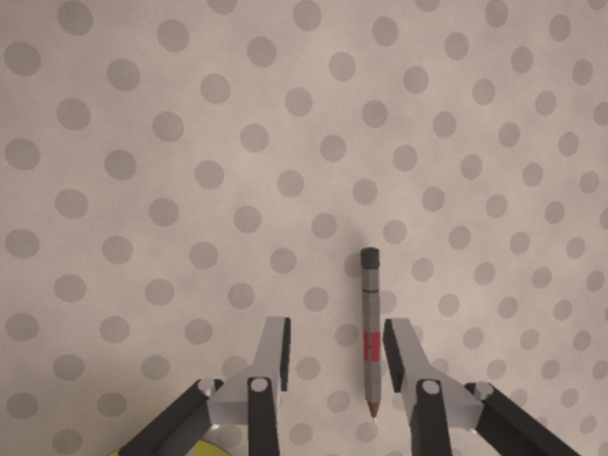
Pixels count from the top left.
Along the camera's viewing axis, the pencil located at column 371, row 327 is 176 mm out.
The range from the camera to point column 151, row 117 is 156 mm.
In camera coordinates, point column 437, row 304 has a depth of 190 mm.
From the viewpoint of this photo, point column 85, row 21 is 147 mm away.
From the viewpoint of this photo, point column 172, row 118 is 157 mm away.
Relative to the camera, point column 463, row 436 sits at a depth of 203 mm.
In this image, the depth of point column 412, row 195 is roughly 180 mm.
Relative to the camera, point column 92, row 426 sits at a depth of 167 mm.
